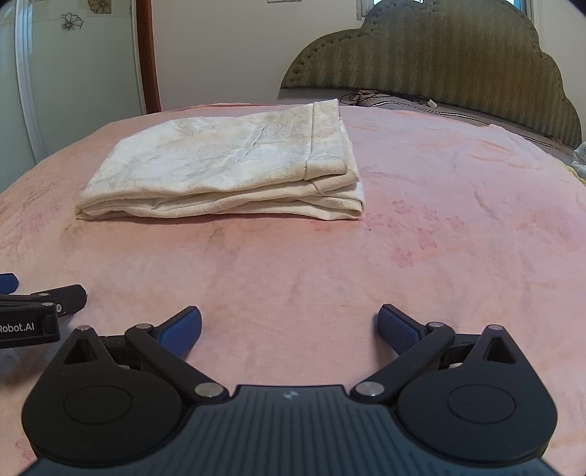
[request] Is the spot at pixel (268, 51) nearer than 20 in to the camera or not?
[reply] no
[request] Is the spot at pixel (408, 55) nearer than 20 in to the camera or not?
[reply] no
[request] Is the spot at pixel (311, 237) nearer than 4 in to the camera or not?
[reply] no
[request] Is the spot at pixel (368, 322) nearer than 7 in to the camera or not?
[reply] yes
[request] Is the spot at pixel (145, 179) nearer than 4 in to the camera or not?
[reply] no
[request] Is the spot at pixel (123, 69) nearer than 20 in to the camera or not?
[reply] no
